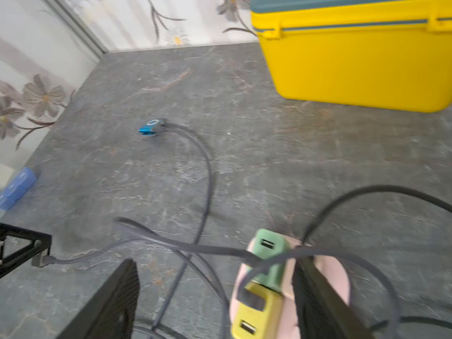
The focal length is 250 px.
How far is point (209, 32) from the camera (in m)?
0.57
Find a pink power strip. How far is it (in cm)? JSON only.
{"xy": [331, 266], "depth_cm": 23.1}
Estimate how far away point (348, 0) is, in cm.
22.9
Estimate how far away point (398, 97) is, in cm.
28.7
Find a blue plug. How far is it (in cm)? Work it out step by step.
Position in the image: (154, 126)
Edges: (139, 132), (165, 122)
Size in the image = sqrt((165 - 139)**2 + (132 - 122)**2) = 28 px
Physical size ~ 5.1 cm
Distance = focal length * physical size / size in the image = 250 * 5.1 / 28 = 45.5 cm
